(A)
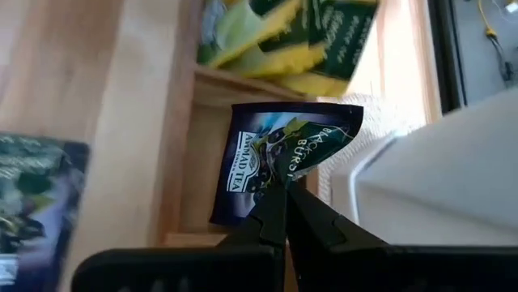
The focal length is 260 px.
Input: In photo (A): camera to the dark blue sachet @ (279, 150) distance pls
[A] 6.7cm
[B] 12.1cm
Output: [B]
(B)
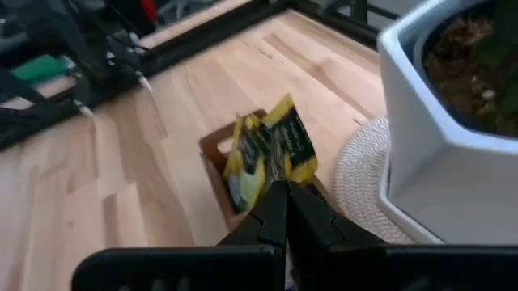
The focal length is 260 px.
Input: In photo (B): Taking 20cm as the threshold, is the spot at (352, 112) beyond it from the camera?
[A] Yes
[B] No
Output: [A]
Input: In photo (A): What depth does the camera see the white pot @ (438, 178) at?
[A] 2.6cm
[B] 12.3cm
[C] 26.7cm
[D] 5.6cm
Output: [B]
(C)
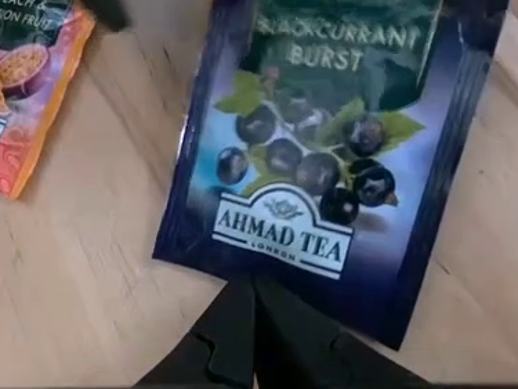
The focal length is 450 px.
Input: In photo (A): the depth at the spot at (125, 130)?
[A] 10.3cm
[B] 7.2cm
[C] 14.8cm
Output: [C]
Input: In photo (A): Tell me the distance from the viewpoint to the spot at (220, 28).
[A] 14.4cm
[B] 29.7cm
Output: [A]
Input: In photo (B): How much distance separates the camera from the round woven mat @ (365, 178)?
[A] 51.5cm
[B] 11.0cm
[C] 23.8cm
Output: [C]
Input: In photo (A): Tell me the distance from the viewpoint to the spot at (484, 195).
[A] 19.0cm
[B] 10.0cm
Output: [B]
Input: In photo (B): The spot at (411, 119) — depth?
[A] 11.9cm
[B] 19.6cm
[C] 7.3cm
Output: [A]
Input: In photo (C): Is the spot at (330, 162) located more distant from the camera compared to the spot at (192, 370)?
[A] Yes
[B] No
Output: [A]
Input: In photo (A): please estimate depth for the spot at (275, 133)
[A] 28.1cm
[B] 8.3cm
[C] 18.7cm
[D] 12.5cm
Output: [D]
